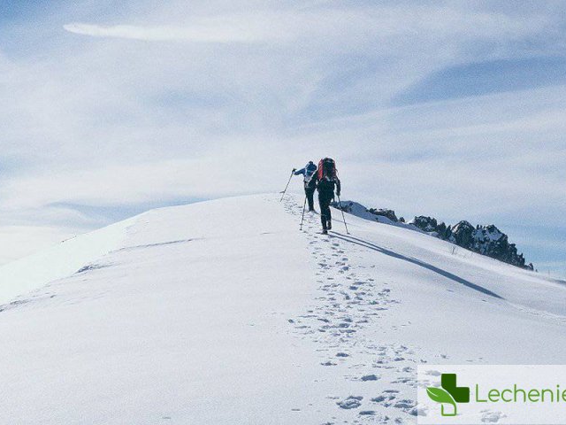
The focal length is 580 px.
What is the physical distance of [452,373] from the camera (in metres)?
5.39

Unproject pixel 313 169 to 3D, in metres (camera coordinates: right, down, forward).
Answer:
(1.00, -1.40, 19.10)

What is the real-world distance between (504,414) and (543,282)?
12341mm

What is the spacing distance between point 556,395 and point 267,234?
484 inches

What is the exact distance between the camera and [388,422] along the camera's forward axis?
4.41 metres

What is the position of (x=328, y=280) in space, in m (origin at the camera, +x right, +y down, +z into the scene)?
(0.83, 1.23, 10.59)

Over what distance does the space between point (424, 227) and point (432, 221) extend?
223cm

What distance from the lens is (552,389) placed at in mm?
5127

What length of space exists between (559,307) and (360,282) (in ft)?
14.7

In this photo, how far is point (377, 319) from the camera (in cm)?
786

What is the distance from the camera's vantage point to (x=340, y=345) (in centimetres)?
648

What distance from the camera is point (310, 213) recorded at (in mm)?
21710

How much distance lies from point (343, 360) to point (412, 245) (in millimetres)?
11563

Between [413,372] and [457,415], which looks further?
[413,372]

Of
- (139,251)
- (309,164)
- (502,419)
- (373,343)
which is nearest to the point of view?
(502,419)

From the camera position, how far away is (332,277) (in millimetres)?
10844

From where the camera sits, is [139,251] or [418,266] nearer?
[418,266]

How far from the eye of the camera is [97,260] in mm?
14159

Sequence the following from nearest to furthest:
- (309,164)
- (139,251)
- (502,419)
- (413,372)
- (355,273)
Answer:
(502,419) < (413,372) < (355,273) < (139,251) < (309,164)

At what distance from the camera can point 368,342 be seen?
6.65 m

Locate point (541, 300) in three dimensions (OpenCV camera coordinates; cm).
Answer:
(548, 186, 1231)

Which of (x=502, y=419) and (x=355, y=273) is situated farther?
(x=355, y=273)

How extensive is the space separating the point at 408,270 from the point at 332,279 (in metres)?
2.31
